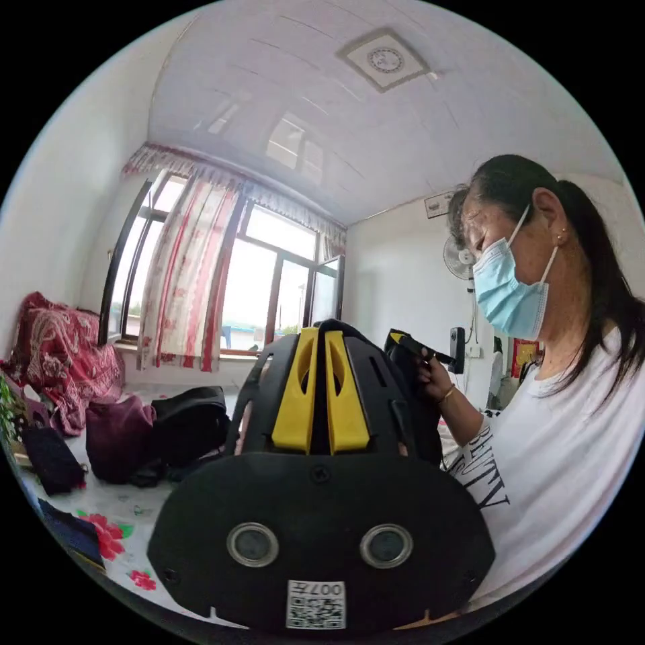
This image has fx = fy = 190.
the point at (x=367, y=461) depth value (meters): 0.050
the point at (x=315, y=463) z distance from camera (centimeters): 4.9
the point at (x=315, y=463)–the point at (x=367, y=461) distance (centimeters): 1.6
